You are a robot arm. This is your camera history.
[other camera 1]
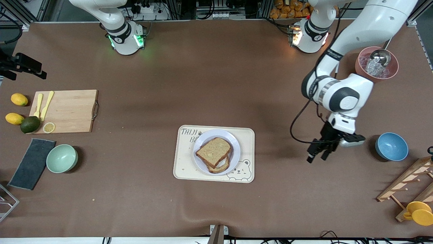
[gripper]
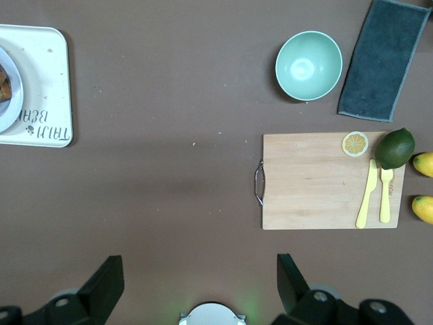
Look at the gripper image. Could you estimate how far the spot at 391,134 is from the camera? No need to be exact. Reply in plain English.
Depth: 55 centimetres.
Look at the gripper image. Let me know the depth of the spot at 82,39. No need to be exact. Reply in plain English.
Its depth is about 58 centimetres.
